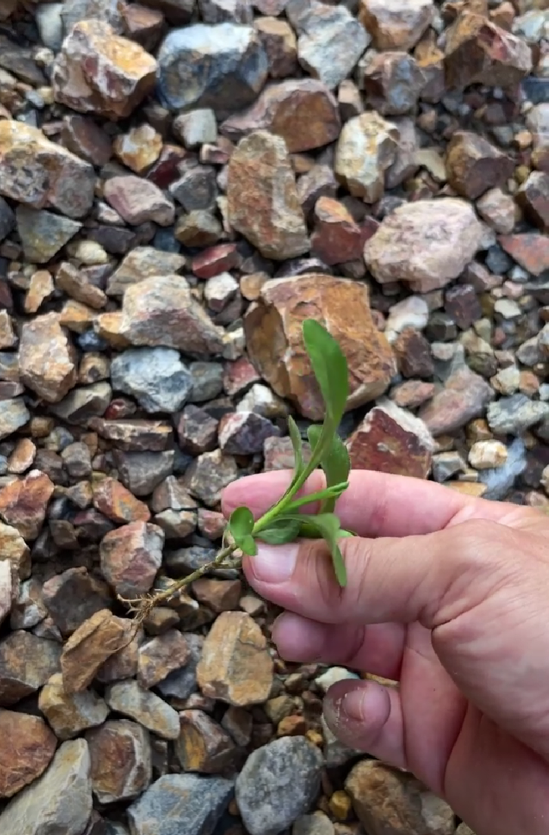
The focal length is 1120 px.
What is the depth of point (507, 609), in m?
0.298
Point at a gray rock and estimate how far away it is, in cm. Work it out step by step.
Location: (211, 67)
Endpoints: (158, 74), (267, 60)
Span in pixels = √((267 − 158)² + (74 − 60)²) = 110 px
True span ≈ 4.3 cm
Distance = focal length × true span ÷ span in pixels = 1120 × 4.3 ÷ 110 = 43.8 cm
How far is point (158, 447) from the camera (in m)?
0.413
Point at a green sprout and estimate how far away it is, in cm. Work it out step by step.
Location: (291, 505)
Endpoints: (138, 622), (346, 361)
Span in pixels = √((346 − 138)² + (622 − 361)²) = 334 px
True span ≈ 9.5 cm
Distance = focal length × true span ÷ span in pixels = 1120 × 9.5 ÷ 334 = 31.9 cm
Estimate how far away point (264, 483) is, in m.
0.353
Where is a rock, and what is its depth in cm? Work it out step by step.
Location: (336, 320)
Endpoints: (255, 307), (390, 378)
Span in pixels = √((390 − 255)² + (378 − 307)²) = 153 px
True span ≈ 5.8 cm
Distance = focal length × true span ÷ span in pixels = 1120 × 5.8 ÷ 153 = 42.5 cm
